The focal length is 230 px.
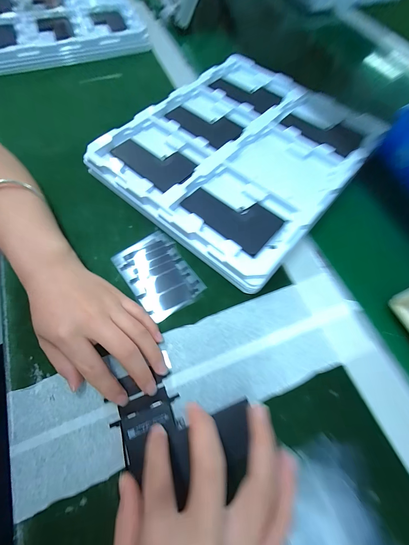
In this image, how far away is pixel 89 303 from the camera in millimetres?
203

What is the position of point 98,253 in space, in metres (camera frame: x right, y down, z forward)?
(-0.122, -0.022, 0.268)

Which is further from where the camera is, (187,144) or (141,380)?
(187,144)

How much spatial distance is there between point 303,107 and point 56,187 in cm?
38.3

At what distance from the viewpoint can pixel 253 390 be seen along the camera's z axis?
21.5cm

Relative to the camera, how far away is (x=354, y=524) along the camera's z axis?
17.7 cm

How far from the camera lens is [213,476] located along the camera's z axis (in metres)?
0.131

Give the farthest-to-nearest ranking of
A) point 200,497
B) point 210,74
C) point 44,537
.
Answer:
1. point 210,74
2. point 44,537
3. point 200,497

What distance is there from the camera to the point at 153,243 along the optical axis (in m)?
0.277

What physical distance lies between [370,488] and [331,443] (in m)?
0.039

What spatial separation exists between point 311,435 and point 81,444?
0.197 metres

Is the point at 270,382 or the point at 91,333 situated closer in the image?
the point at 91,333

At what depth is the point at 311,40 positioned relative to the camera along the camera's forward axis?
85.4 cm

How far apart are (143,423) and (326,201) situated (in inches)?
11.93

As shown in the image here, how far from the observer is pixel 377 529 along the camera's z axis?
0.176 m

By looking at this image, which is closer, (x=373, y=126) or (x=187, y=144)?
(x=187, y=144)

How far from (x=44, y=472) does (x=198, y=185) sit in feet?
1.023

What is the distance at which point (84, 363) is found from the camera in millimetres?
187

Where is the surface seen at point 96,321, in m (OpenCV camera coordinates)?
(-0.090, 0.041, 0.195)

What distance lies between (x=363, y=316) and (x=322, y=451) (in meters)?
0.135

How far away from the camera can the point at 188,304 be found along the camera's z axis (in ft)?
0.814

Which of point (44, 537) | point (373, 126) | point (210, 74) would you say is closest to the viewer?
point (44, 537)

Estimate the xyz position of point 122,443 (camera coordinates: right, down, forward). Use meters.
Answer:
(-0.069, 0.145, 0.196)
